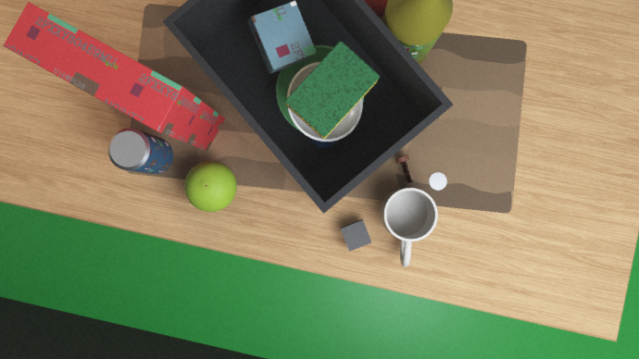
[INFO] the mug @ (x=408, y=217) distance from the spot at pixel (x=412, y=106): 158 mm
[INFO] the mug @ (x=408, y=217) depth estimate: 969 mm
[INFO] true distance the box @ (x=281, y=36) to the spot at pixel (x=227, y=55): 145 mm
